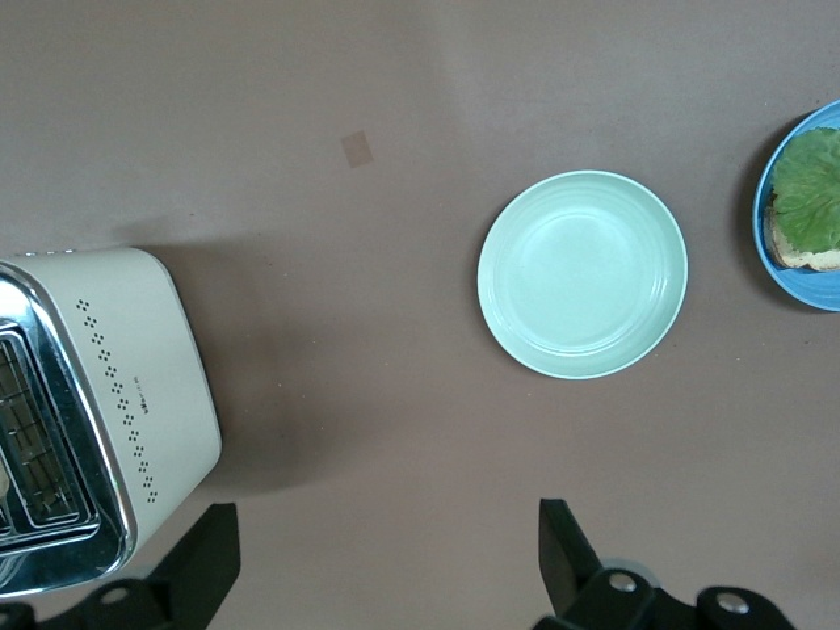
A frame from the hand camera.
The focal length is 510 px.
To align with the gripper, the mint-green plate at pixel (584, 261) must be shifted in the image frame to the left.
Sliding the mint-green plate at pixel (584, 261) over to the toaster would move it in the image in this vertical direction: down.
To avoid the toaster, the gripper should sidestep right.
